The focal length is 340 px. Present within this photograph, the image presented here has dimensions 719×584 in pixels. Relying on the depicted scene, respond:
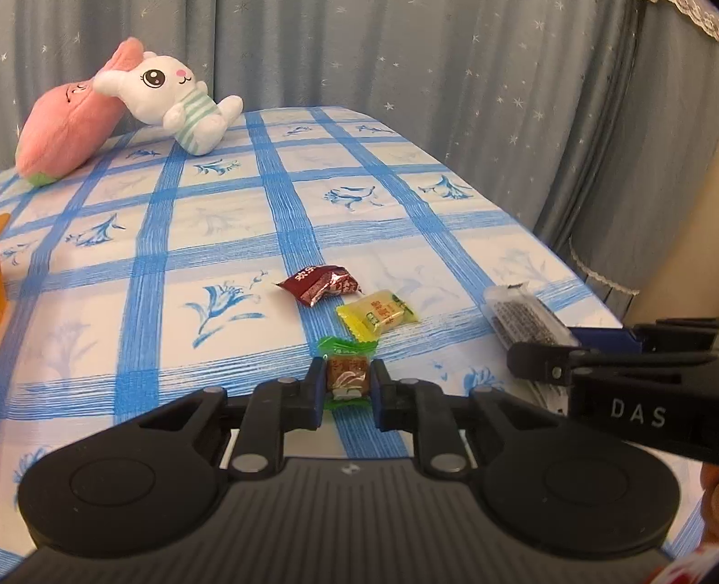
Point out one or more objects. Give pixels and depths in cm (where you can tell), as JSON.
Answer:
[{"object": "pink plush", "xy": [63, 132]}, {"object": "yellow candy", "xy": [378, 311], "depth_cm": 19.9}, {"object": "blue checked tablecloth", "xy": [214, 223], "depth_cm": 26.2}, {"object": "packet", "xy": [523, 314], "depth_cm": 17.9}, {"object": "small green-wrapped candy", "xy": [348, 370], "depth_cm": 13.9}, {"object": "dark red candy", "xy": [319, 283], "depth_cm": 20.5}]

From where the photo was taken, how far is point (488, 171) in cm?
95.2

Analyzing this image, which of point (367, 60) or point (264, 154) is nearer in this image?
point (264, 154)

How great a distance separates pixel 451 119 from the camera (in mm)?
824

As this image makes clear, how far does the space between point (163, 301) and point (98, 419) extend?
0.09 metres

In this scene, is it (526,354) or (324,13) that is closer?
(526,354)

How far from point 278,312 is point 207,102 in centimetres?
31.8

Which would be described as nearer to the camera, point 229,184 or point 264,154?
point 229,184

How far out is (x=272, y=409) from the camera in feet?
0.27

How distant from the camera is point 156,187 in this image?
0.30 metres

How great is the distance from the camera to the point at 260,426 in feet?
0.24

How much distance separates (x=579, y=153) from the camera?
93.4 centimetres

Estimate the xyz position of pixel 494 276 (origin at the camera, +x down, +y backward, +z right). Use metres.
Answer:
(-0.011, -0.251, 0.106)

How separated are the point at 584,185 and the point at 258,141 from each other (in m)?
1.19

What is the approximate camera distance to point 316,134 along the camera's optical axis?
0.45 meters

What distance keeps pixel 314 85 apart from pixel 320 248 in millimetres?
551

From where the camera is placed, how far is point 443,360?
190 mm

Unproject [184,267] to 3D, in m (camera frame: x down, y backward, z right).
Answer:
(-0.017, -0.221, -0.125)
